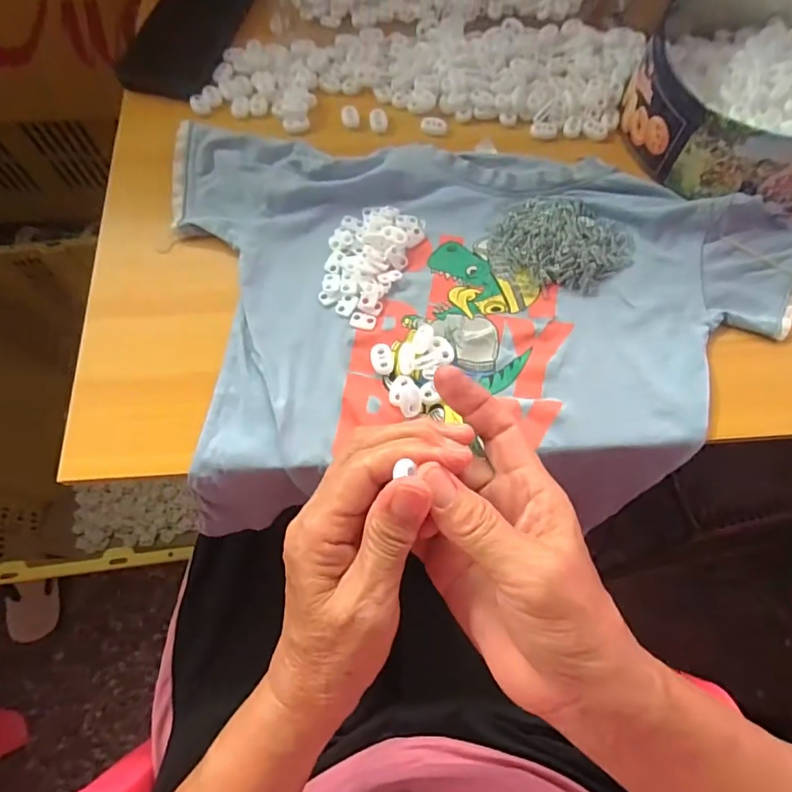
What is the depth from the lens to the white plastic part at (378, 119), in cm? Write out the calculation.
Opposite edges: (378, 107), (378, 134)
Physical span across the view ≈ 2.3 cm
Span in pixels = 134 - 107 = 27 px
Focal length ≈ 510 px
Depth = focal length · physical span / span in pixels = 510 · 2.3 / 27 = 43.4 cm
